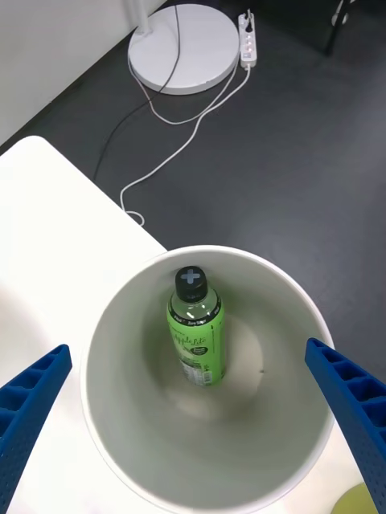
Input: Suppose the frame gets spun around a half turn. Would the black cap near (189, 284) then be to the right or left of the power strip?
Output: right
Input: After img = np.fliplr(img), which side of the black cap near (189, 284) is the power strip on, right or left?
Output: left
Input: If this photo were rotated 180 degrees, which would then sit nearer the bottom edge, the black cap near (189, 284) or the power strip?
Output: the power strip
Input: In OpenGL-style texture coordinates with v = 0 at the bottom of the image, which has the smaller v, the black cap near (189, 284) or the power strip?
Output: the black cap
